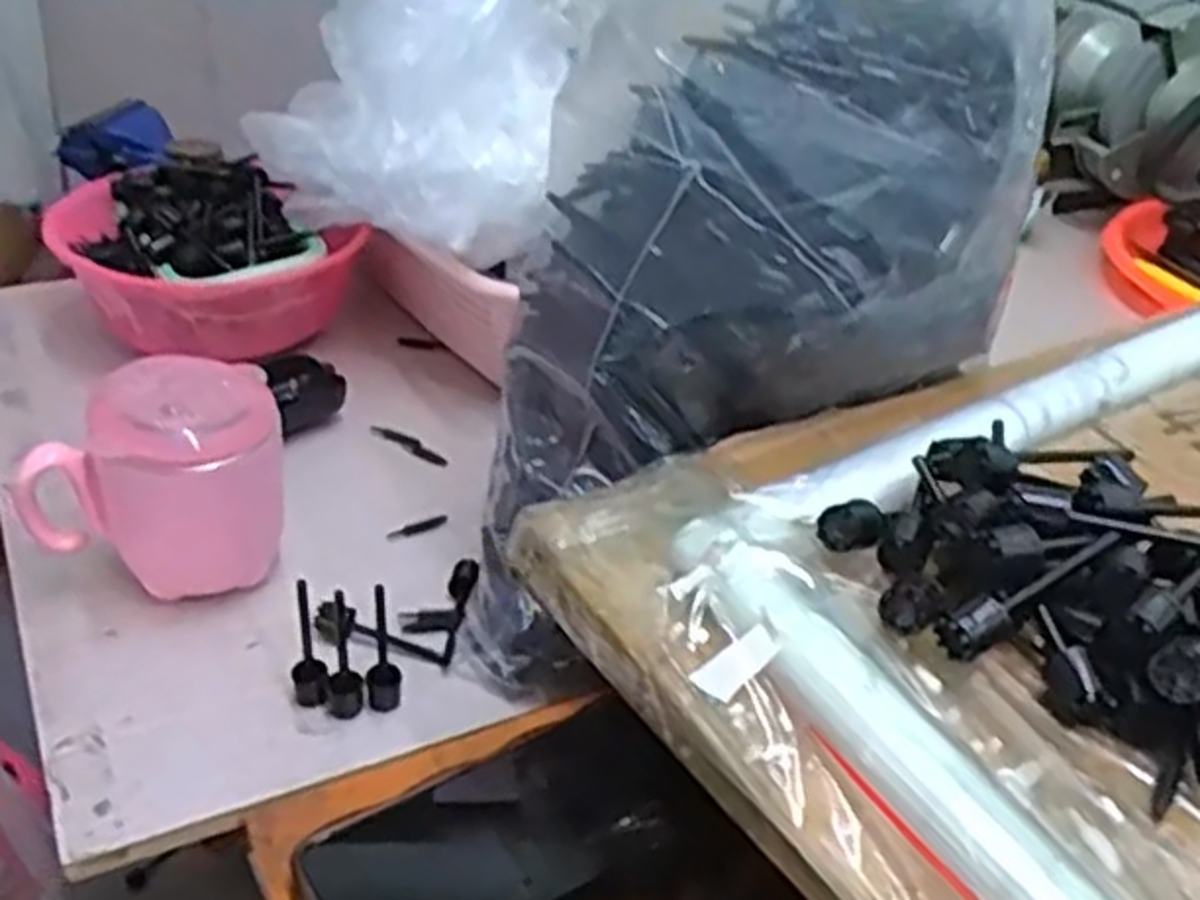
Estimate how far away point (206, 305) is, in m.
0.681
